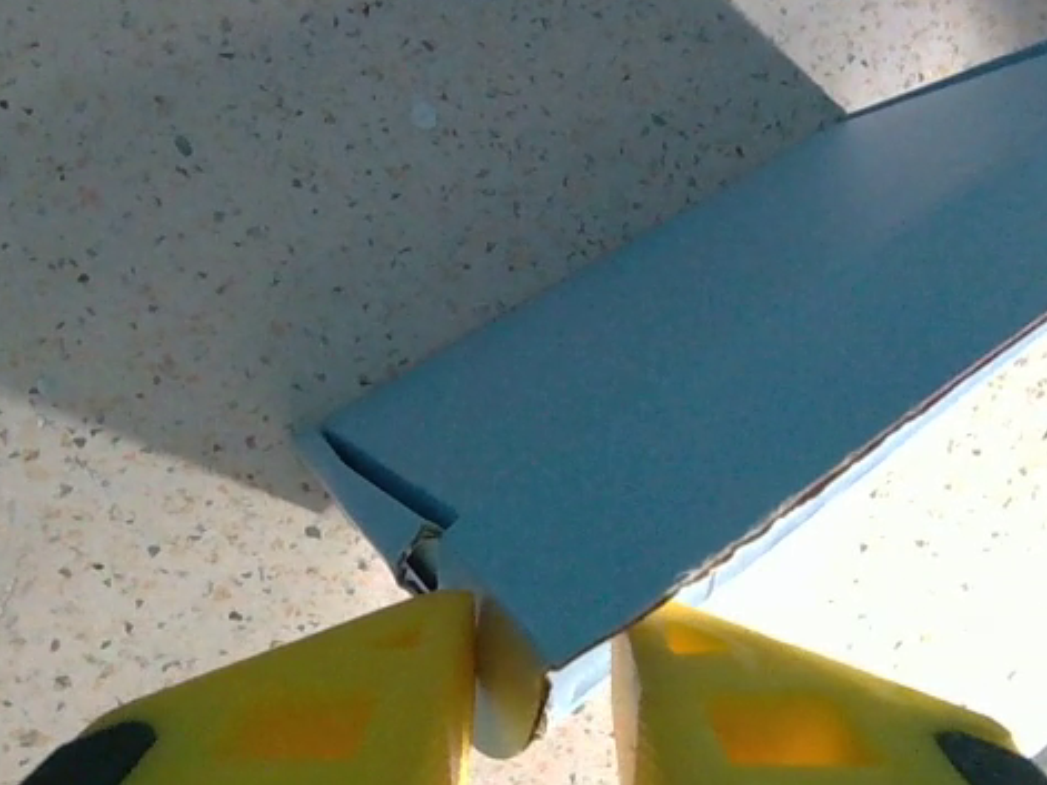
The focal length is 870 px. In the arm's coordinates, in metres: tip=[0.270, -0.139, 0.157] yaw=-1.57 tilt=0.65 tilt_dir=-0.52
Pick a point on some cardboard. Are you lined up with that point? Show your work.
Cardboard: at (616, 445)
Going straight down, the gripper lands at: (542, 639)
Gap right in the image ~ 0.011 m
Gap up in the image ~ 0.020 m
Image right, in the arm's axes = (cos(yaw), sin(yaw)) = (cos(-1.57), sin(-1.57)) = (0.001, -1.000)
Image up, in the arm's axes = (-sin(yaw), cos(yaw)) = (1.000, 0.001)
Move = gap right * image right + gap up * image up = 0.011 * (0.001, -1.000) + 0.020 * (1.000, 0.001) = (0.020, -0.011) m
Goal = tip + move = (0.270, -0.139) + (0.020, -0.011) = (0.290, -0.150) m
Length of the move = sqrt(0.020**2 + (-0.011)**2) = 0.023 m
Lined up (within 0.02 m)? 0.023 >= 0.02, so no
